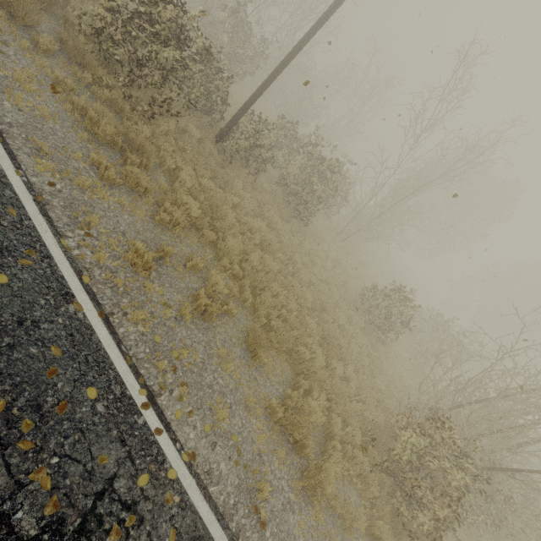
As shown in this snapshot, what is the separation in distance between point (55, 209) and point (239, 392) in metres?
4.69

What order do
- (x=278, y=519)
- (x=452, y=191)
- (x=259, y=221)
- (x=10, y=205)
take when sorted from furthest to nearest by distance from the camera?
(x=452, y=191)
(x=259, y=221)
(x=278, y=519)
(x=10, y=205)

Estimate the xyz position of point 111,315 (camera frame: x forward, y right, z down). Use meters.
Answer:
(4.30, -2.53, 0.72)

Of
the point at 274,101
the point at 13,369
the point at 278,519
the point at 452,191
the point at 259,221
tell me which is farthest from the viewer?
the point at 452,191

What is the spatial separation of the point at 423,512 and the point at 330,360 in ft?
13.5

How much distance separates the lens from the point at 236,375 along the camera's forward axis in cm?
561

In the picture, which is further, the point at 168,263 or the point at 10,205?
the point at 168,263

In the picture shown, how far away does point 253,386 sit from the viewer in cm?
582

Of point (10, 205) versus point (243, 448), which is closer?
point (10, 205)

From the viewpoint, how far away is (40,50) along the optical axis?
6453 mm

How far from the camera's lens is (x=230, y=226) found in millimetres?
8312

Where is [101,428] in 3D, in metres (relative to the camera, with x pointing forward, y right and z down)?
(3.31, -2.08, 1.94)

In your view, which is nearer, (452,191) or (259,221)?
(259,221)

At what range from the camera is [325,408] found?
25.0 feet

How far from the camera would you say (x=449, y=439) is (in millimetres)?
6602

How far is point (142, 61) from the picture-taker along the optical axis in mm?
7531

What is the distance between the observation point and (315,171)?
13.0 metres

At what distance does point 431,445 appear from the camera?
23.9 ft

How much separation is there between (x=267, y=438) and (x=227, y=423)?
41.2 inches

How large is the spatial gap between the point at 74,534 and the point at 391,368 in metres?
11.6

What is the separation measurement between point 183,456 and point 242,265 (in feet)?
16.3
